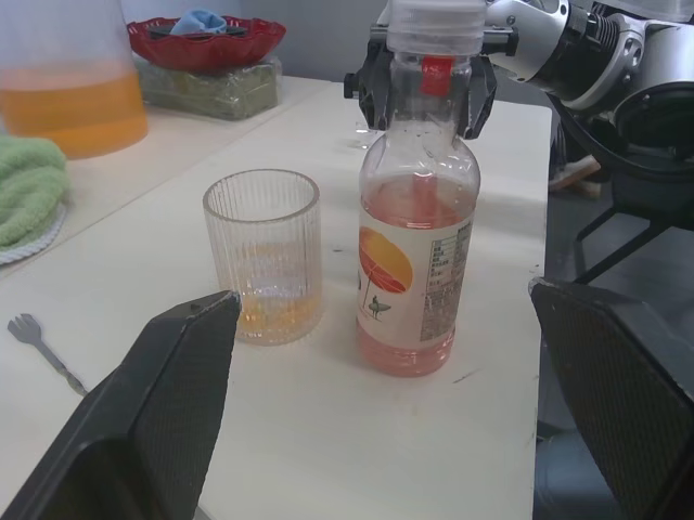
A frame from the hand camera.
estimated 3D distance, the surface at [396, 199] to the surface at [455, 225] - 3.2 cm
nearer the camera, the surface at [46, 179] or the surface at [455, 225] - The surface at [455, 225]
the surface at [231, 252] camera distance - 24.5 cm
the surface at [396, 199] depth from viewpoint - 19.6 cm
the surface at [441, 477] ↔ the surface at [231, 252] distance - 16.2 cm
distance between the surface at [39, 171] and the surface at [46, 179] - 1.2 cm
range to the surface at [580, 30] - 27.5 cm
